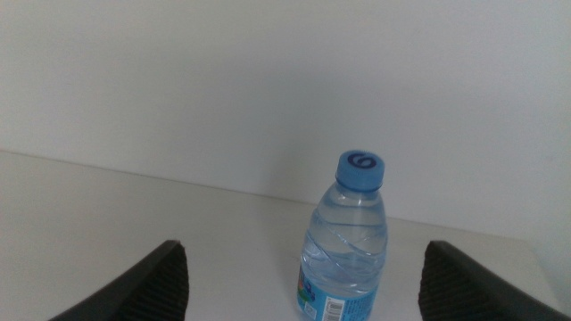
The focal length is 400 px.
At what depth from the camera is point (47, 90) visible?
46.7cm

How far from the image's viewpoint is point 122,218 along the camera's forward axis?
44.2 centimetres

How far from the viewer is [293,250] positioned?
1.403ft

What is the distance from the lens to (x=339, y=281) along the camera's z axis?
0.32 metres

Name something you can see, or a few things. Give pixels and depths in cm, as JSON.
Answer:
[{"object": "bottle", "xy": [346, 241], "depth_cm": 30.7}]

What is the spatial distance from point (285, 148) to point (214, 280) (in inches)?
6.39

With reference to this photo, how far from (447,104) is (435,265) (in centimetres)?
32.8

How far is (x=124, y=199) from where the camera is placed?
18.49 inches

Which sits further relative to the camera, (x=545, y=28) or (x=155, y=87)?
(x=155, y=87)

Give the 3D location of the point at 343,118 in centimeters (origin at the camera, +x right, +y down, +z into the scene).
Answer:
(6.1, -4.4, 42.6)

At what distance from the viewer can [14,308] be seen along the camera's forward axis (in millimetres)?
340

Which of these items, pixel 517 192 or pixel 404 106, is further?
pixel 517 192

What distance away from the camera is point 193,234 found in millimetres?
433

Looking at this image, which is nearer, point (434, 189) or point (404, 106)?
point (404, 106)

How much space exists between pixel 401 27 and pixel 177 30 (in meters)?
0.22

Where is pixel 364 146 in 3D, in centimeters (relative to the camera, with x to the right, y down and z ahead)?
(8.6, -1.5, 44.2)

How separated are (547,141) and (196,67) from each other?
1.193 ft

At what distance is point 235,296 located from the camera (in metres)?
0.37
